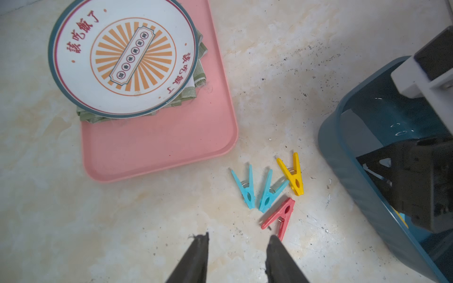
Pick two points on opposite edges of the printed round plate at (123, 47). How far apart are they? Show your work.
Real span ≈ 19.0 cm
Opposite edges: (48, 59), (197, 59)
Span in the image = 197 − 48 = 149 px
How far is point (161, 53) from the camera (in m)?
0.239
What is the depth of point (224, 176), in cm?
22.5
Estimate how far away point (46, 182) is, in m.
0.220
